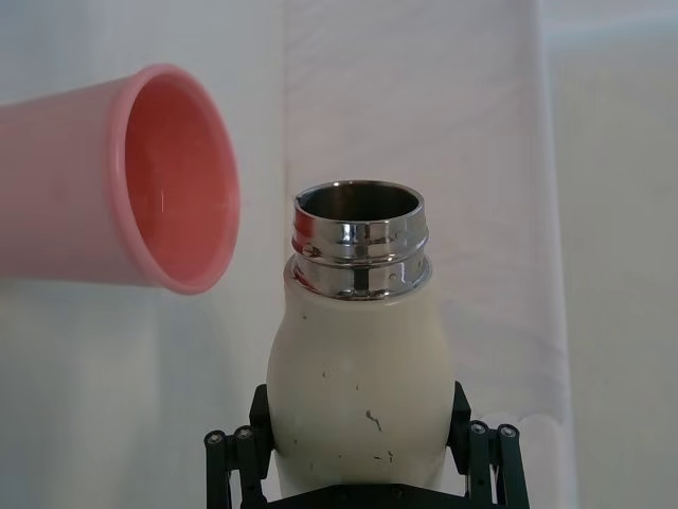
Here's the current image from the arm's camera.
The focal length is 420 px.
How far does the camera sit from the point at (227, 116) (mm)? Reply in plain English.
Answer: Estimated at 341 millimetres.
Let me know how far beyond the point at (89, 481) the point at (610, 404) sits along the viewing direction. (in mm) Reply in plain English.
Answer: Close to 300 millimetres.
closest to cam between the point at (509, 177) and the point at (337, 369)? Reply in plain English.
Answer: The point at (337, 369) sits closer.
Between the point at (305, 414) and the point at (610, 404), what's the distance (mm)? Reply in plain English.
Answer: Best guess: 496 millimetres.
Determine the distance from the point at (89, 481) to the point at (509, 177). (in mm) Reply in plain English.
Answer: Around 422 millimetres.
Tell me: the point at (268, 351) or the point at (305, 414), which is nearer the camera? Reply in plain English.
Answer: The point at (305, 414) sits closer.
